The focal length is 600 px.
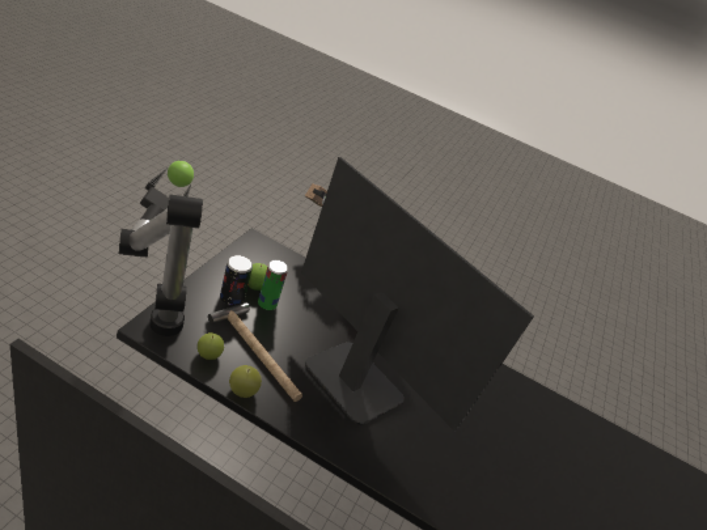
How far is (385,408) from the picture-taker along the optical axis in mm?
1431

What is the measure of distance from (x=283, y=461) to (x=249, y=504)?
1.31 meters

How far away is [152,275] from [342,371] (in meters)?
1.63

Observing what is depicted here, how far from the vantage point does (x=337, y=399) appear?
140.7 centimetres

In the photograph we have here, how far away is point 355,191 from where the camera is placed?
4.344 feet

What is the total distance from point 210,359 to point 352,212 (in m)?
0.47

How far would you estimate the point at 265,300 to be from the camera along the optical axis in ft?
5.13

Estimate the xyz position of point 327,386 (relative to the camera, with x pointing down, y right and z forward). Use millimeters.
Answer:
(290, -61, 1430)

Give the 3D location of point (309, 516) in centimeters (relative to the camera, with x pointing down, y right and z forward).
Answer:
(88.2, -15.3, 208.1)

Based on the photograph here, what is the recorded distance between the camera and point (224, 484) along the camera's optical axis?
970mm

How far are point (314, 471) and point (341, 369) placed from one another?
910 mm

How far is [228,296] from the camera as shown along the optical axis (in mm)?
1536

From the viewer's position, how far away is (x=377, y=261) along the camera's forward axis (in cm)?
132.2

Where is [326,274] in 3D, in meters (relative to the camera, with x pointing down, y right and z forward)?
(0.022, -0.065, 1.457)

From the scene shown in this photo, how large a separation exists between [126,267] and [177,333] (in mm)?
1508

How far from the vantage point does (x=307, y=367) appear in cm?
146.3

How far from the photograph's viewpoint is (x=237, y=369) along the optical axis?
51.92 inches
